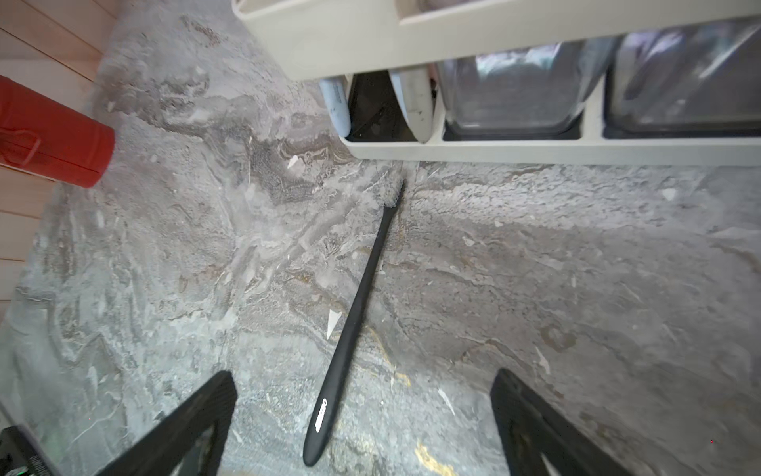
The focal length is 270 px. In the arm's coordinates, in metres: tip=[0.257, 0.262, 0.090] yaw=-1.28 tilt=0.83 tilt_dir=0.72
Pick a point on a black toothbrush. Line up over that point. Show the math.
Black toothbrush: pixel (326, 407)
Where the gripper would land: (419, 356)
Offset right in the picture ≈ -0.061 m
Offset up in the picture ≈ -0.033 m
Picture right, in the arm's axes = (cos(yaw), sin(yaw)) = (cos(-1.28), sin(-1.28)) = (0.287, -0.958)
Picture up, in the arm's axes = (-sin(yaw), cos(yaw)) = (0.958, 0.287)
Move = offset right × picture right + offset up × picture up = -0.061 × (0.287, -0.958) + (-0.033) × (0.958, 0.287) = (-0.049, 0.049) m
Target = tip + move = (0.257, 0.262) + (-0.049, 0.049) = (0.208, 0.311) m
Length of the move = √((-0.049)² + 0.049²) = 0.069 m
Lined up already (within 0.02 m)? 0.069 ≥ 0.02, so no
